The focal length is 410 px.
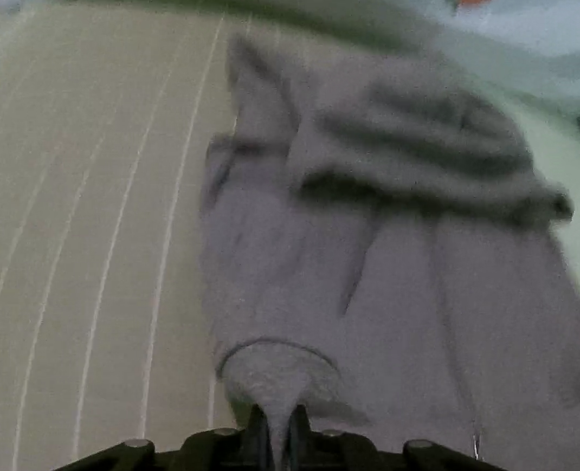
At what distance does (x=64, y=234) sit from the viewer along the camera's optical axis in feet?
0.81

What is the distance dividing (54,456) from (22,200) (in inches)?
7.52

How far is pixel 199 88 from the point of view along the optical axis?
15.23 inches

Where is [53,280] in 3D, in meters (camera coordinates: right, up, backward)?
(-0.149, -0.022, -0.225)

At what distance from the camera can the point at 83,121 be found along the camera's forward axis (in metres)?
0.33

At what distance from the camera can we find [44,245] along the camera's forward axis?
239 mm

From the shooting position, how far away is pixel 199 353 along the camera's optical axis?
219 millimetres

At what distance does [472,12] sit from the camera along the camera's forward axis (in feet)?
1.51

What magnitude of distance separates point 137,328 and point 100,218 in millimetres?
92

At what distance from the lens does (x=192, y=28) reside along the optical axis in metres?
0.48

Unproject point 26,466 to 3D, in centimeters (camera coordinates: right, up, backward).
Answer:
(-13.9, -11.3, -15.2)

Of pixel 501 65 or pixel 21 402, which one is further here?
pixel 501 65

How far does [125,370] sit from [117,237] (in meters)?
0.10

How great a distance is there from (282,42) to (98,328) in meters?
0.43

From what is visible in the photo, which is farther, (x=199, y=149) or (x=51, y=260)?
(x=199, y=149)

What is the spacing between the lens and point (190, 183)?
0.983ft

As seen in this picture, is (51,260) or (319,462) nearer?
(319,462)

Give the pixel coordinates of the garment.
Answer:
(388, 277)
